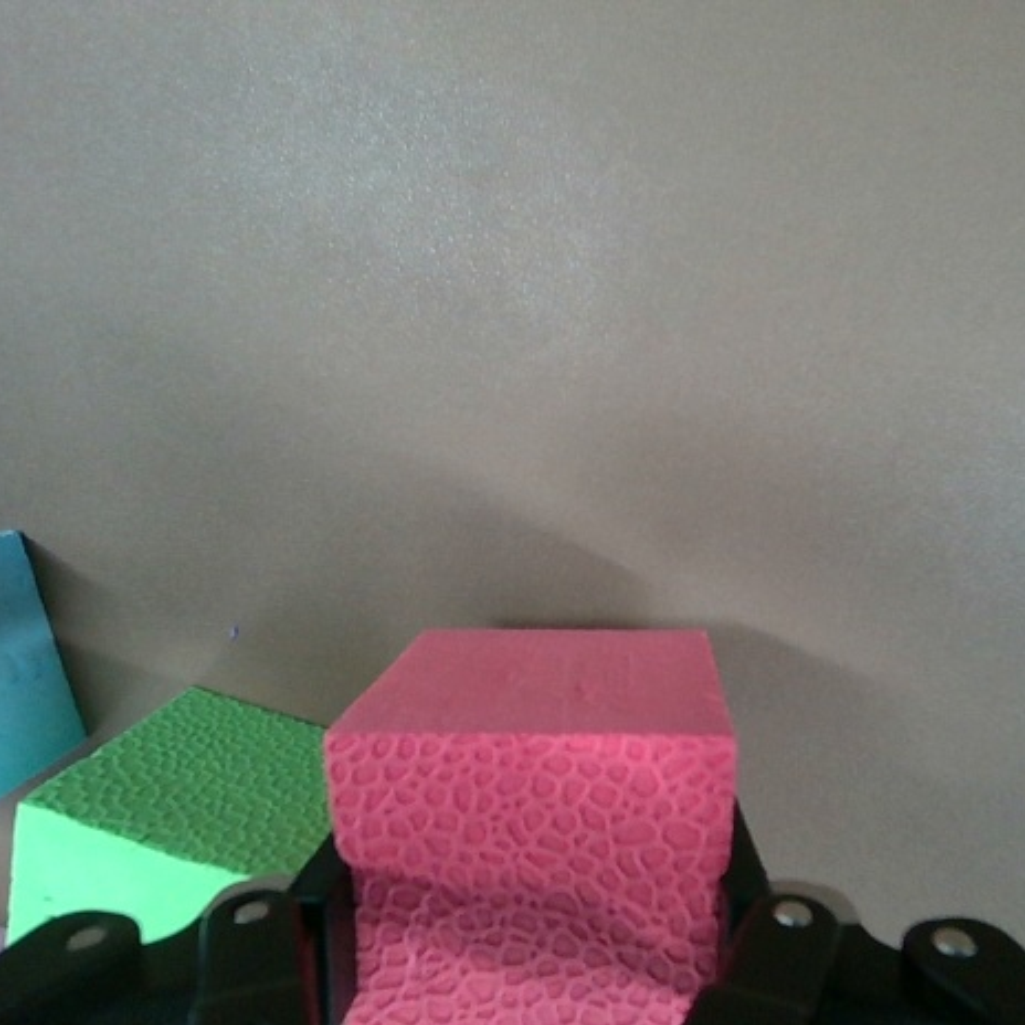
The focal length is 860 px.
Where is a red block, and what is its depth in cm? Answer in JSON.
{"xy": [531, 783], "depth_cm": 12.7}
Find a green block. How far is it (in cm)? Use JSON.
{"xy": [202, 800], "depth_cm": 18.3}
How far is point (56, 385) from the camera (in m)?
0.208
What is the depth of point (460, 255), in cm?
19.1
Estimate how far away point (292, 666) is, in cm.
21.8
